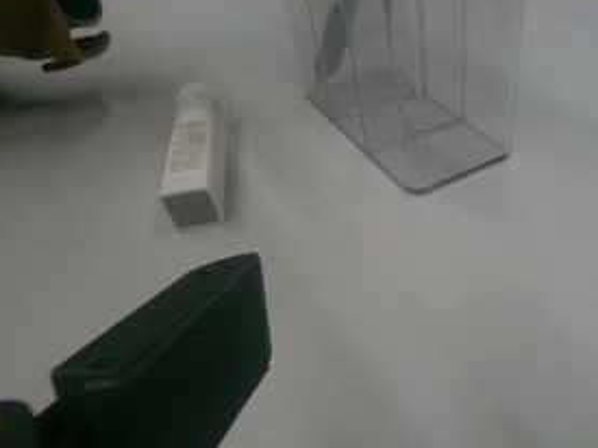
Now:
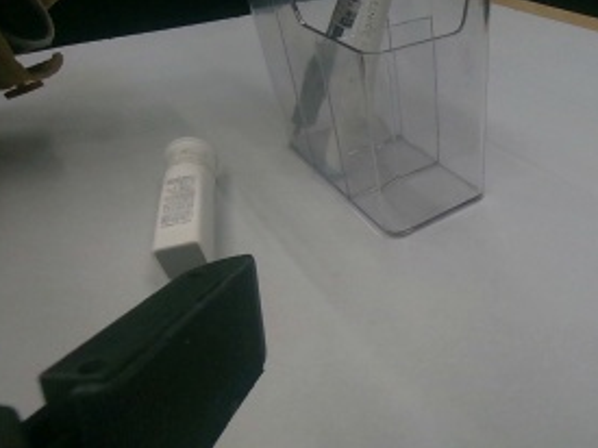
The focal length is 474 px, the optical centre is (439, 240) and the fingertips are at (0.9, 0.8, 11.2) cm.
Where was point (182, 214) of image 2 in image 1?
[191, 160]
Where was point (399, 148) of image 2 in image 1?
[422, 104]
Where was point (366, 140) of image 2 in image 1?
[388, 93]
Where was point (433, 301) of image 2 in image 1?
[453, 262]
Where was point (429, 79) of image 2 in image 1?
[458, 26]
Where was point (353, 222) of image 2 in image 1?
[370, 177]
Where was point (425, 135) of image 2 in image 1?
[450, 91]
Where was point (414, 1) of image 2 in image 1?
out of view
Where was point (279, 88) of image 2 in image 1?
[298, 35]
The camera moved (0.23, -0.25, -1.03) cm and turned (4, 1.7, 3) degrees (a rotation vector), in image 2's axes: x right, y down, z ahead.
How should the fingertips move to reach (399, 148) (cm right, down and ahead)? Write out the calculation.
Same point in image 1: (422, 104)
Lens distortion: small
Without the rotation = (422, 104) rotated by (-4, -1.7, -3) degrees = (402, 140)
Shift in y = 140 - 148 = -8 px, too small to triangulate
Depth ≈ 19.8 cm
Right of the camera = (x - centre x) · depth / focal length = (399 - 439) · 19.8 / 474 = -1.7 cm
Down from the camera = (y - centre y) · depth / focal length = (148 - 240) · 19.8 / 474 = -3.8 cm
Offset = (right, down, depth) - fingertips = (-1.7, -3.8, 19.8) - (0.9, 0.8, 11.2) = (-2.6, -4.6, 8.6) cm
Is that point where the fingertips would close? no
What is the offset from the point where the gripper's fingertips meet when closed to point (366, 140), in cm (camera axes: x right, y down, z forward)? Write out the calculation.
Same point in image 1: (388, 93)
Lens distortion: small
Without the rotation = (388, 93) rotated by (-4, -1.7, -3) degrees = (368, 131)
Shift in y = 131 - 140 = -9 px, too small to triangulate
Depth ≈ 19.5 cm
Right of the camera = (x - centre x) · depth / focal length = (366 - 439) · 19.5 / 474 = -3.0 cm
Down from the camera = (y - centre y) · depth / focal length = (140 - 240) · 19.5 / 474 = -4.1 cm
Offset = (right, down, depth) - fingertips = (-3.0, -4.1, 19.5) - (0.9, 0.8, 11.2) = (-3.9, -4.9, 8.3) cm
Is that point where the fingertips would close? no
